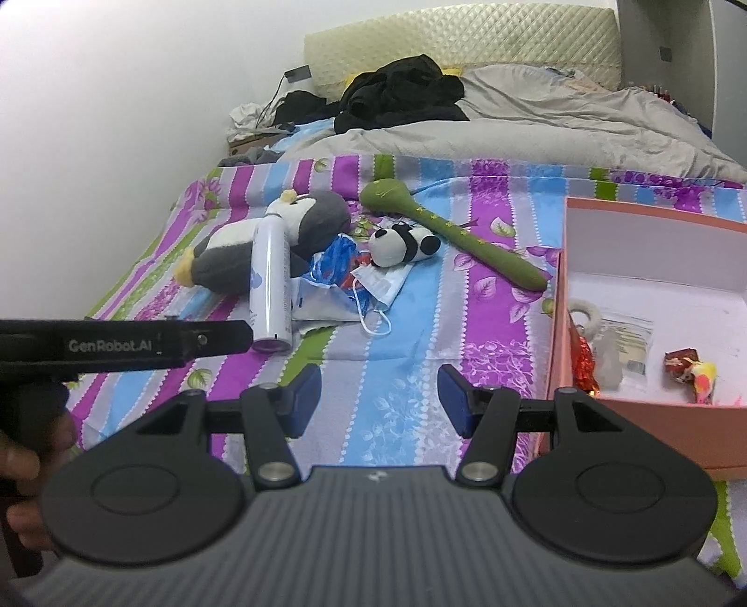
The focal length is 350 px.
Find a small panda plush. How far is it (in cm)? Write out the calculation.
Pixel: (403, 243)
Endpoints: (368, 249), (435, 236)
Size in pixels = sqrt((435 - 368)**2 + (249 - 236)**2) = 68 px
Actual size ~ 10.3 cm
Depth = focal length * actual size / size in pixels = 350 * 10.3 / 68 = 53.0 cm
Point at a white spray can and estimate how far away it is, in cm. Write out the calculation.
Pixel: (271, 249)
Endpoints: (249, 283), (289, 282)
Size in pixels = sqrt((289 - 249)**2 + (283 - 282)**2) = 40 px
Actual size ~ 5.7 cm
Depth = focal length * actual size / size in pixels = 350 * 5.7 / 40 = 49.9 cm
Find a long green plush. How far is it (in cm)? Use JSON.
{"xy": [382, 194], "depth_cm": 66.9}
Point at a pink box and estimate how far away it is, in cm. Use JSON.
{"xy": [673, 268], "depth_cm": 35.7}
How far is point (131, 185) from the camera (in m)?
1.15
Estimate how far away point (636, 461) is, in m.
0.05
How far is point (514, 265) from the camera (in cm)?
45.3
